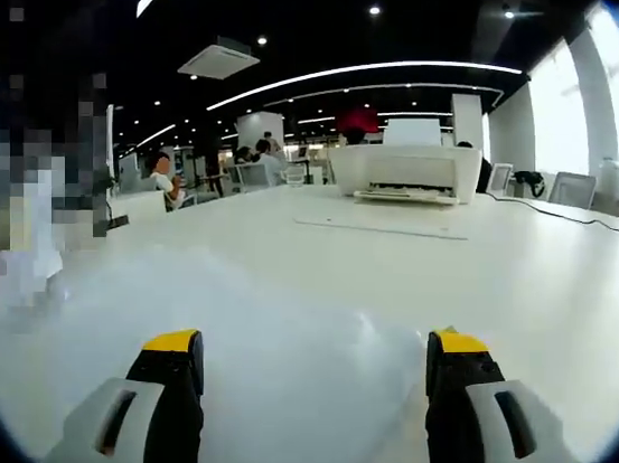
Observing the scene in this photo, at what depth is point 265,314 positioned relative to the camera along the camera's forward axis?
163 millimetres

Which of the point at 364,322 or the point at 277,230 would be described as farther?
the point at 277,230

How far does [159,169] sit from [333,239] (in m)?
2.802

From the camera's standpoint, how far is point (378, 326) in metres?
0.143

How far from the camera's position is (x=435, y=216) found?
1.345 ft

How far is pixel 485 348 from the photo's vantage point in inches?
2.87

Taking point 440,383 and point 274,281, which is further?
point 274,281

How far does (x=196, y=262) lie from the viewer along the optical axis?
0.849ft

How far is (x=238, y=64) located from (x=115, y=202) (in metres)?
2.607

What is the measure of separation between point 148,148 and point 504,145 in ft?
28.165

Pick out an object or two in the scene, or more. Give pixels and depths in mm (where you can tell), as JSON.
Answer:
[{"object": "person", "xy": [16, 260]}, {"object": "single flat sheet", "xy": [412, 133], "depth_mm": 769}, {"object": "cable", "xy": [582, 221]}, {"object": "white printer", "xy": [405, 170], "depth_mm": 590}, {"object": "white table", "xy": [290, 292], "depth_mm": 193}]

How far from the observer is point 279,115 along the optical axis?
18.004ft

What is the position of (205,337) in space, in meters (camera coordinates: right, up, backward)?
(-0.070, -0.071, -0.136)

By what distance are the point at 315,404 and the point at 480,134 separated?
573.5 centimetres

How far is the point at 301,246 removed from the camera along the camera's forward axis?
298mm

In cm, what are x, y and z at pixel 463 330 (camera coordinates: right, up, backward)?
(10.2, -6.6, -12.2)

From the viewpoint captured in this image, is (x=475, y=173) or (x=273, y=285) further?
(x=475, y=173)

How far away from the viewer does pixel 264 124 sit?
5.375 metres
